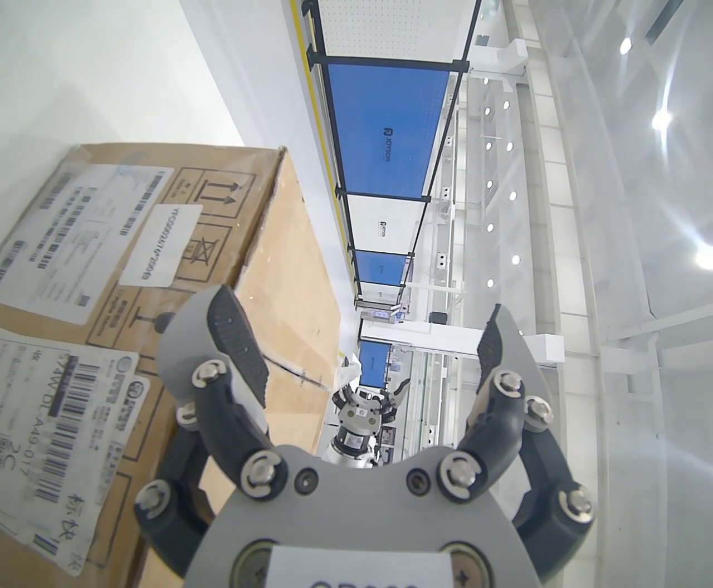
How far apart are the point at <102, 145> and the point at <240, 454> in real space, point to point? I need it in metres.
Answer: 0.24 metres.
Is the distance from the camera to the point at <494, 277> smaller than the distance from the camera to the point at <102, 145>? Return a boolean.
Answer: False
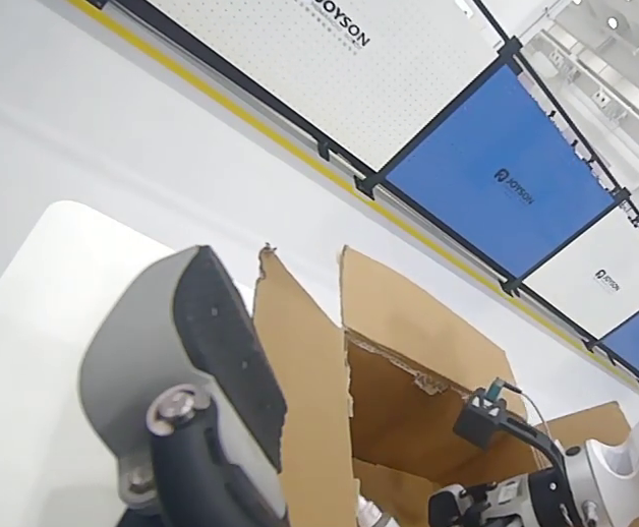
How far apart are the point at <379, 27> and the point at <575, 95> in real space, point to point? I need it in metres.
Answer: 5.48 metres.
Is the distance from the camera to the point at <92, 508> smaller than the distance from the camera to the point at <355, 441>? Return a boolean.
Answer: True
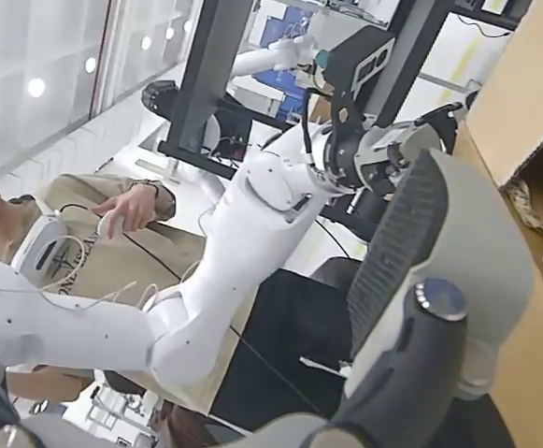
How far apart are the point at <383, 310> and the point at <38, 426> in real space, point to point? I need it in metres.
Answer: 0.06 metres.
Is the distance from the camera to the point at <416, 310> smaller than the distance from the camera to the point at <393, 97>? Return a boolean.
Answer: True
